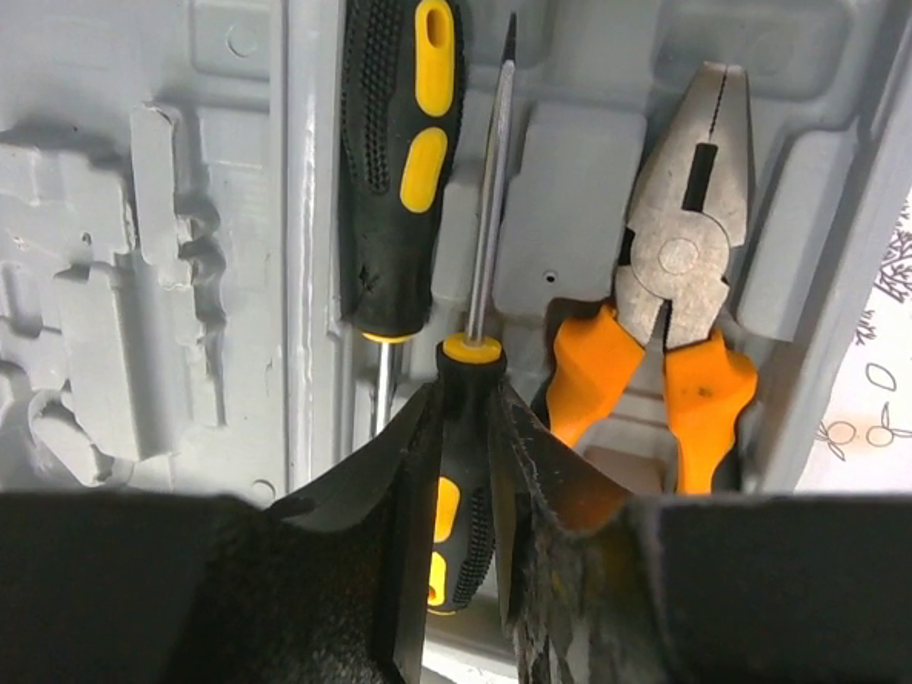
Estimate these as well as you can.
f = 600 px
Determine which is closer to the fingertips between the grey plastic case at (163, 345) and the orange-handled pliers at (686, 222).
the orange-handled pliers
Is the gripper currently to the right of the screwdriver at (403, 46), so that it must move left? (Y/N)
Y
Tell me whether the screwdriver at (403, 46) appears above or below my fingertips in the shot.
above
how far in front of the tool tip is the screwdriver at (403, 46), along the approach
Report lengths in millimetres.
about 34 millimeters
